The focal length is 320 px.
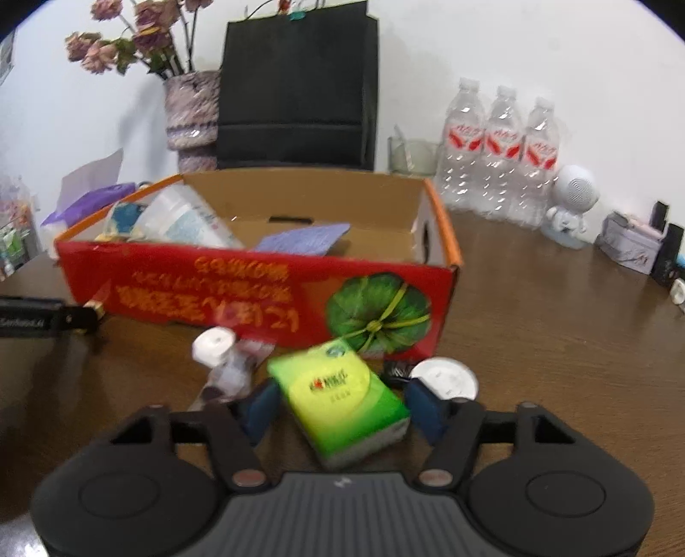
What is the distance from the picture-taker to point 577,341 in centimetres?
22.3

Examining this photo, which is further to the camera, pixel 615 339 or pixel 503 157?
pixel 503 157

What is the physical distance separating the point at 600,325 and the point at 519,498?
30.3 cm

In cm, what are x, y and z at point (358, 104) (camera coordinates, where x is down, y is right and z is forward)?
(-28.2, 1.9, 37.4)

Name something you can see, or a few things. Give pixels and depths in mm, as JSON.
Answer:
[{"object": "green tissue pack", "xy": [342, 396], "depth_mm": 132}, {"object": "white-capped tube", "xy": [224, 363], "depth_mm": 179}, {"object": "white round lid", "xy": [445, 379], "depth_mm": 177}]

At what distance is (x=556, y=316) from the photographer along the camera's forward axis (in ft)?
0.831

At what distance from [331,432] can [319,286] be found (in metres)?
0.080

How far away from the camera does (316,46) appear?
34.5cm

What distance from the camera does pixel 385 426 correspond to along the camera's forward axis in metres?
0.122

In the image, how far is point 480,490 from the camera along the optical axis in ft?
0.164

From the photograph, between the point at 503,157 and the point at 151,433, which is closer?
the point at 151,433

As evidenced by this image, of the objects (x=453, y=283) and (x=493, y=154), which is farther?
(x=493, y=154)

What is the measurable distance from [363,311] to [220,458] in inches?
4.92

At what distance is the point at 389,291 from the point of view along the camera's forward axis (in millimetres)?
166

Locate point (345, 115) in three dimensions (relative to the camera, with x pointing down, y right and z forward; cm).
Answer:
(-27.2, 0.1, 39.0)

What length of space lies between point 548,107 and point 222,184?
50.7cm

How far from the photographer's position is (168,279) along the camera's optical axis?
0.188 meters

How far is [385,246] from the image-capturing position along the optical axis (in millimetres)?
345
